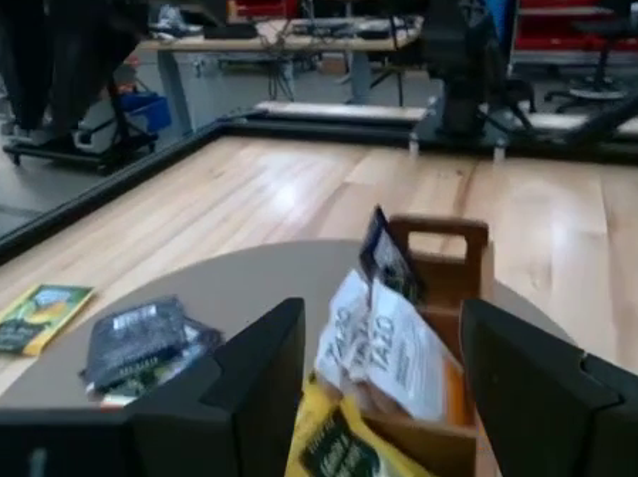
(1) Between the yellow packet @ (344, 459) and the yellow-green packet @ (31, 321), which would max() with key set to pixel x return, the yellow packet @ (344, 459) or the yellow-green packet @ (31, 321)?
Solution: the yellow packet
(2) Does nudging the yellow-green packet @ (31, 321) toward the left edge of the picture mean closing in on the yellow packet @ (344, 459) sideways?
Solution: no
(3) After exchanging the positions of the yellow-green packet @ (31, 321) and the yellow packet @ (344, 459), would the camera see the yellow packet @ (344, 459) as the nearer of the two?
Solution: no
